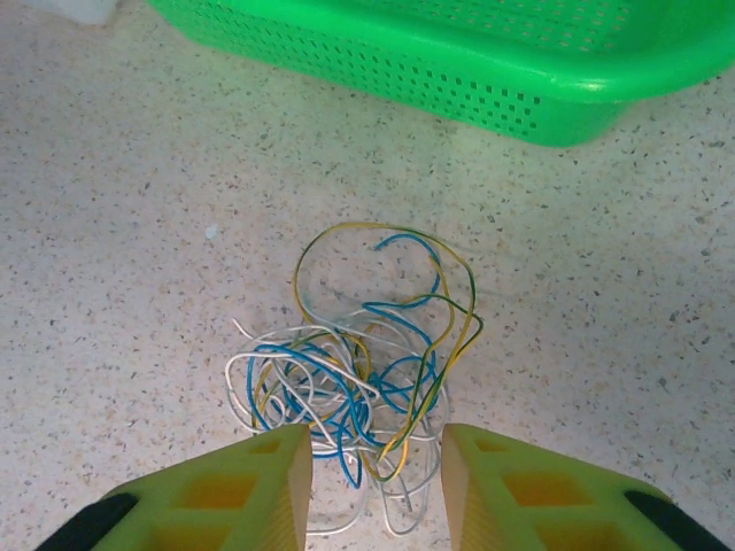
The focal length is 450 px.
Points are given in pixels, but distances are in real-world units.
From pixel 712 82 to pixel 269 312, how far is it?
0.892 ft

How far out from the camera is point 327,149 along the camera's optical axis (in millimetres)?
277

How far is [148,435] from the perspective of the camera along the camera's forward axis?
9.63 inches

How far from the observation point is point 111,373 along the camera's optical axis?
0.855ft

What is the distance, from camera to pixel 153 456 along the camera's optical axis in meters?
0.241

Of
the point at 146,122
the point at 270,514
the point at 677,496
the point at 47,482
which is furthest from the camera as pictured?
the point at 146,122

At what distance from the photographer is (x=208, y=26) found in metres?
0.270

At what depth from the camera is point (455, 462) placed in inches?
3.12

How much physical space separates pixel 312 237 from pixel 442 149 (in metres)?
0.091

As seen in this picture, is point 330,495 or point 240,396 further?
point 240,396

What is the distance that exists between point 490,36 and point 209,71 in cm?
22.9

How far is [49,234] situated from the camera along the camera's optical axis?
302mm

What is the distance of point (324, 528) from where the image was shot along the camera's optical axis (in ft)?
0.699

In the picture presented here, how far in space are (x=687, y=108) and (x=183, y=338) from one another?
30.6 cm

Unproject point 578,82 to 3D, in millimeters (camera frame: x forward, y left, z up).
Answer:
(150, -70, 67)

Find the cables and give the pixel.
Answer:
(357, 357)

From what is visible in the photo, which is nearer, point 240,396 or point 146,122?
point 240,396

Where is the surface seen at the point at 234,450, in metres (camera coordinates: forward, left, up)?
(0.078, 0.023, -0.030)
